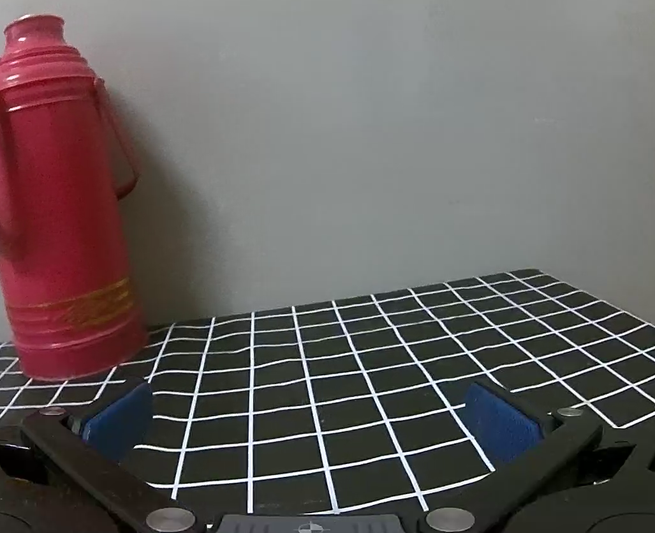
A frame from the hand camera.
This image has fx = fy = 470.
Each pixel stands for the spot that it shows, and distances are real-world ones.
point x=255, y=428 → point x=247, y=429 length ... 0.6 cm
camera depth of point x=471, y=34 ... 54.4 cm
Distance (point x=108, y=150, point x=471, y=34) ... 46.3 cm
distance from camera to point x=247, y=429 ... 32.2 cm
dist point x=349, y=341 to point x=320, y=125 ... 25.5 cm
